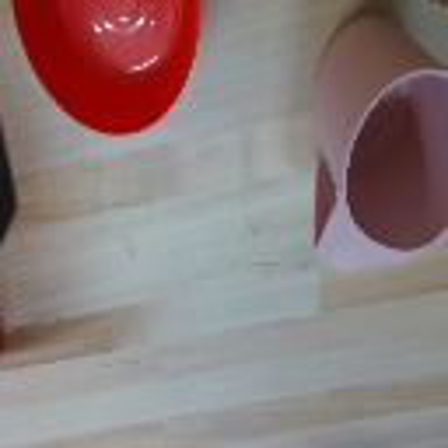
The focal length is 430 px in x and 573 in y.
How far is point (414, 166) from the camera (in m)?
0.305
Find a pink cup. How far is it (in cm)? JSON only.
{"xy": [383, 166], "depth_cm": 31.7}
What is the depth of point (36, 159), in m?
0.336
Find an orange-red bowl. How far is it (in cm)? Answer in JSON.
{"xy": [113, 61], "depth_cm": 31.0}
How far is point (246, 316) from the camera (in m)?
0.387
